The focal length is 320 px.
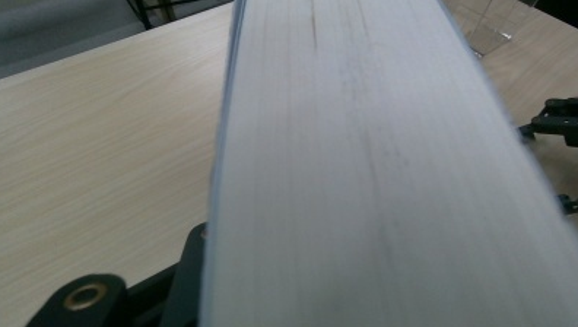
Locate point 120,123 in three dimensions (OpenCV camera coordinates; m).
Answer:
(-0.190, -0.045, 0.359)

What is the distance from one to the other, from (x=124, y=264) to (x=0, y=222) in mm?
127

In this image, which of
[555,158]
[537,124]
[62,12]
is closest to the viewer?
[537,124]

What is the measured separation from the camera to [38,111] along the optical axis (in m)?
0.365

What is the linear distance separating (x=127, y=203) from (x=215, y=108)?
0.465ft

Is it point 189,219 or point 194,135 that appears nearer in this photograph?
point 189,219

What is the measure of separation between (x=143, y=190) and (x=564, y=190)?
433 millimetres

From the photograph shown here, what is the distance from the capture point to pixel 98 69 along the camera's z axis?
16.06 inches

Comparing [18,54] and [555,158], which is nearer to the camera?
[555,158]

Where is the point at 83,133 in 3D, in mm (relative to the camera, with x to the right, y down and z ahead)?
(-225, -33, 349)

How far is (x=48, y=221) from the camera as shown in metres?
0.293

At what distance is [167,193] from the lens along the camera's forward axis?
312mm

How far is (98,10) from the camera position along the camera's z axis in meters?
1.600

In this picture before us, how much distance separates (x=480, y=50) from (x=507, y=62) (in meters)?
0.039

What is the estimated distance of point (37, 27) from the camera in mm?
1506

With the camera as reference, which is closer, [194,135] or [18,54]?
[194,135]

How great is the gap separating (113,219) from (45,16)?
70.63 inches

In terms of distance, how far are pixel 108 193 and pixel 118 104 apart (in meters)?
0.121

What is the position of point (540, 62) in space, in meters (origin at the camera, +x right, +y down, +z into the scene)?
(0.362, -0.146, 0.445)

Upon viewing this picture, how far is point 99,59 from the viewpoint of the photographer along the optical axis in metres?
0.419

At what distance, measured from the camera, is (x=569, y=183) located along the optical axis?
33.1 cm

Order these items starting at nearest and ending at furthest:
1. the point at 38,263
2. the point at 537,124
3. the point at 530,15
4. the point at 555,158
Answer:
the point at 38,263
the point at 537,124
the point at 555,158
the point at 530,15

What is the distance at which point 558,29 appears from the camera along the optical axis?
1.614ft
